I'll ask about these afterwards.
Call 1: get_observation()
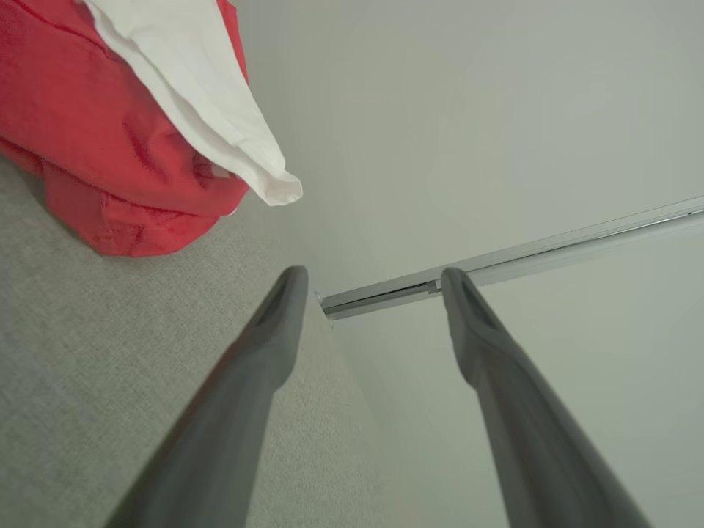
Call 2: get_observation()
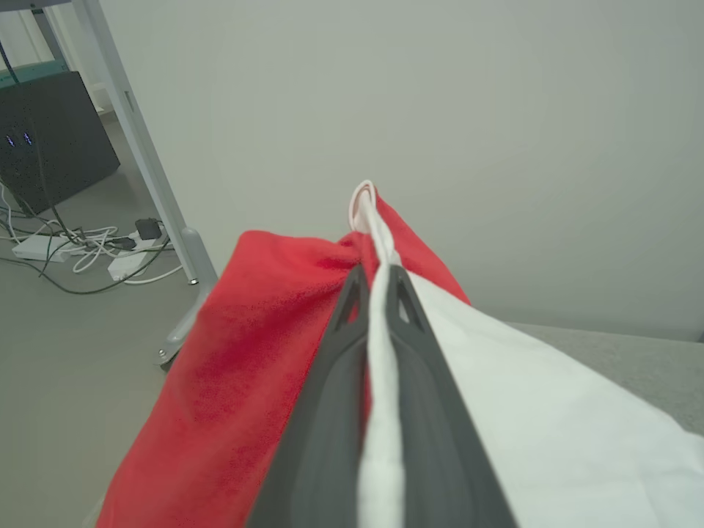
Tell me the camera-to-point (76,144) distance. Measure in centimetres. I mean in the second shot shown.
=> 161.3
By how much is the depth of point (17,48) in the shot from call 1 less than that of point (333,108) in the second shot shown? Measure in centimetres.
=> 38.3
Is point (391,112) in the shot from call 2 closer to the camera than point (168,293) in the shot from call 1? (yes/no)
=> No
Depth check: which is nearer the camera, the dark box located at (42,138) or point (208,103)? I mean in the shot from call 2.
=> point (208,103)
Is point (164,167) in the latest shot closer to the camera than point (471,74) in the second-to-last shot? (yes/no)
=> No
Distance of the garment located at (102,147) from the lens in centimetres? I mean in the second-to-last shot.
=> 16.0
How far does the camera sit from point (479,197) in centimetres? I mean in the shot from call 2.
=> 51.7
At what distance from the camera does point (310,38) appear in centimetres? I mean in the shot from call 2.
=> 47.1
